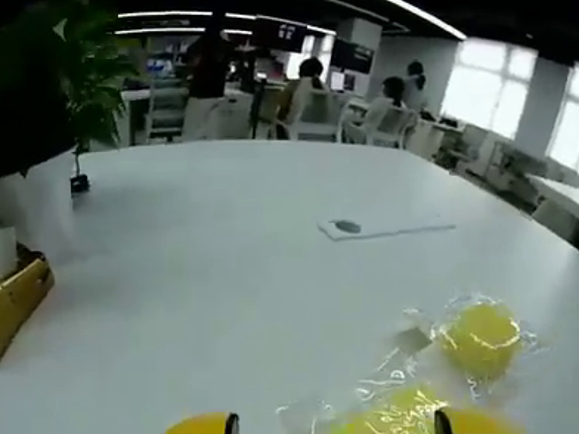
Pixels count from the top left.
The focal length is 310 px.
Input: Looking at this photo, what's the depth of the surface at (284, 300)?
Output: 12.5 in
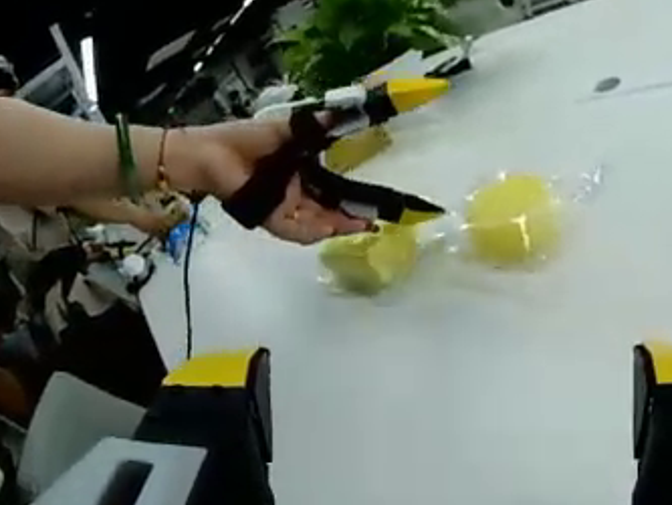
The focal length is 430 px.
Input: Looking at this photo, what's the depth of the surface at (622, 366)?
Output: 7.7 in
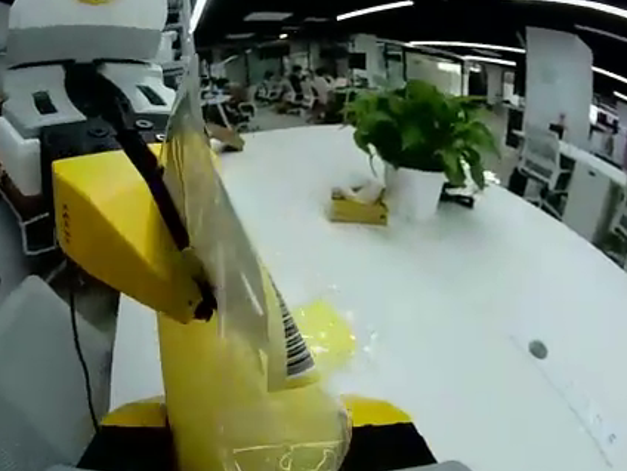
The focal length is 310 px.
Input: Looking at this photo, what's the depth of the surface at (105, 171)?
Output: 2.4 in
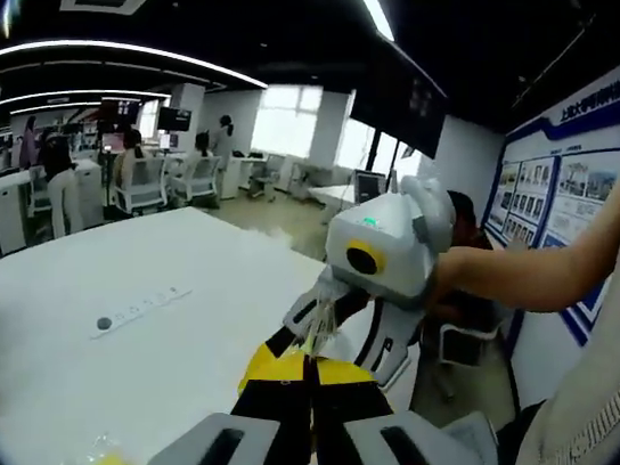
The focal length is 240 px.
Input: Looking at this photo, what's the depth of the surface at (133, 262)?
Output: 23.6 in
